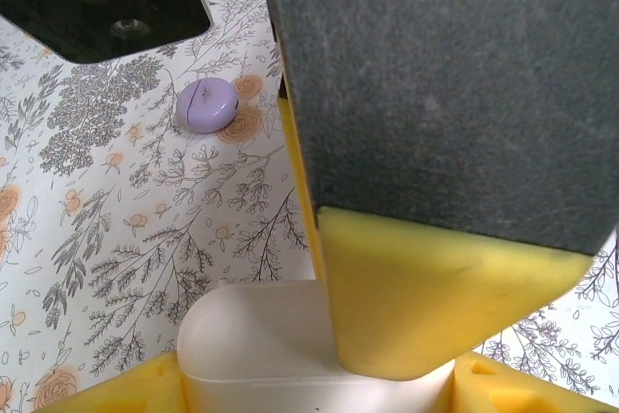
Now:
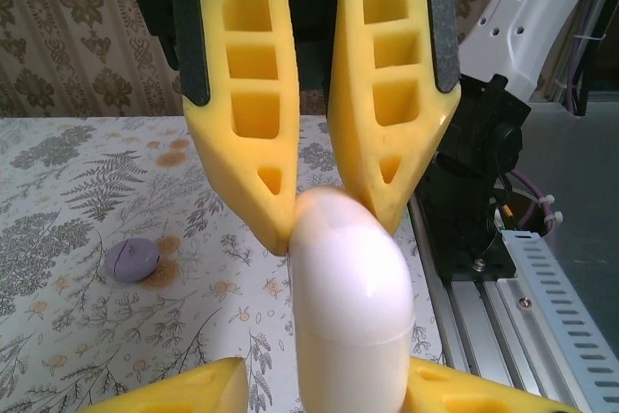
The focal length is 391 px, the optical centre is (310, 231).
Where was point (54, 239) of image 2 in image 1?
[123, 80]
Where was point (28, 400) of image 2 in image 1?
[115, 260]
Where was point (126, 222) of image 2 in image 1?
[198, 58]
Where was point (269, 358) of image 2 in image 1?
hidden
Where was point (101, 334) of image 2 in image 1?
[179, 194]
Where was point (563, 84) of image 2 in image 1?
out of view
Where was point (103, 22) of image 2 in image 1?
out of view
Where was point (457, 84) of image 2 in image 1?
moved
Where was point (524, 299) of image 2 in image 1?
out of view
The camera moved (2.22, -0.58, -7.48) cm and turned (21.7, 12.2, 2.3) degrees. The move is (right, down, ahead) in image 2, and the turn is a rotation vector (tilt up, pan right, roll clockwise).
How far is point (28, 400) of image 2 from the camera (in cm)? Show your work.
In image 1: (115, 260)
Lens distortion: small
With the camera's turn undone = (115, 260) rotated by (-21.7, -12.2, -2.3) degrees = (-34, 453)
Shift in x = -34 - 28 = -62 px
Pixels from centre = -34 - 310 = -344 px
Depth = (focal length · move right - pixels from centre · move ahead) / shift = (391 · 2.22 - (-344) · (-7.48)) / (-62) = (868.02 - 2573.12) / (-62) = -1705.1 / (-62) = 27.5 cm
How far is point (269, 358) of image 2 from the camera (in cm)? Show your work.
In image 1: hidden, so can't triangulate
Depth ≈ 30.6 cm
